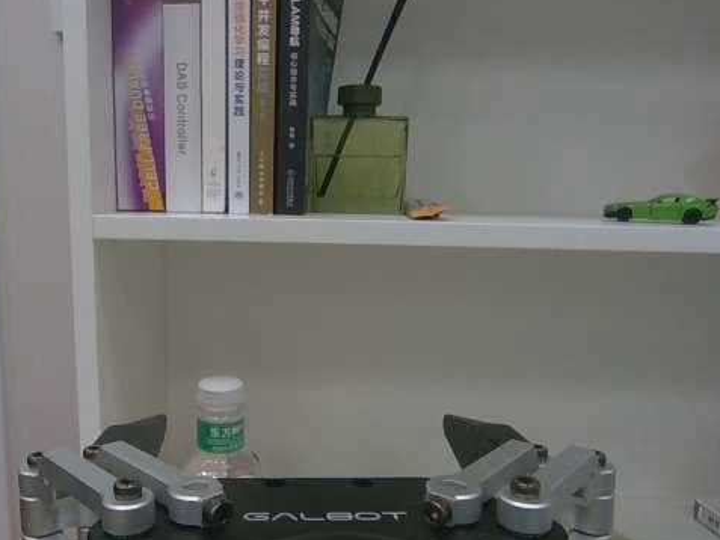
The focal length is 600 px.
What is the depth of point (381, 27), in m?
0.648
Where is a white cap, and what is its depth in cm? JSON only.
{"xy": [221, 394], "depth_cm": 49.8}
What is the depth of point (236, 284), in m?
0.706
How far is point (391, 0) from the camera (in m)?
0.643
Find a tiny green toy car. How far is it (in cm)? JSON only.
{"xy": [670, 207], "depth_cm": 49.2}
